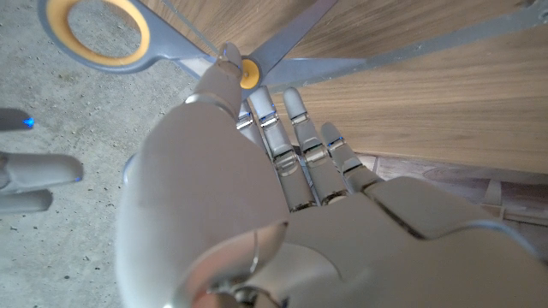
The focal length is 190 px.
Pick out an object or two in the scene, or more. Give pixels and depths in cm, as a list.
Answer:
- scissors [294, 32]: 12.4 cm

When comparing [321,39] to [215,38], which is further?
[215,38]

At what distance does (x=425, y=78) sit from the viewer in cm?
24.3

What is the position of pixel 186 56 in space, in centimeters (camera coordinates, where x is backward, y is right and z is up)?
(-11.3, -5.0, 5.6)

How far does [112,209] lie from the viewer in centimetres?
51.5

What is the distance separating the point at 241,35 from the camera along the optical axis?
331 mm

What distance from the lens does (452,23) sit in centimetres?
18.3

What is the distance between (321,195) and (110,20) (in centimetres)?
65.0

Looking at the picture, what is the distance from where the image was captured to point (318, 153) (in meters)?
0.12

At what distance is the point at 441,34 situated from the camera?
19.4 centimetres

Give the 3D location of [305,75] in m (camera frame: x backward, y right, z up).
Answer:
(-0.139, 0.026, 0.056)

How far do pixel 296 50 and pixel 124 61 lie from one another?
254 millimetres

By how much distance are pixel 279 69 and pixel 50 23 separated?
0.401 feet

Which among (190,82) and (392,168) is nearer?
(392,168)

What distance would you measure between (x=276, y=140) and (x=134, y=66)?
94 millimetres

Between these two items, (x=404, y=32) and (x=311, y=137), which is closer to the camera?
(x=311, y=137)

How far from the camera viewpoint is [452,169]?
0.37m

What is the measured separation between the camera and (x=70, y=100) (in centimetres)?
44.4
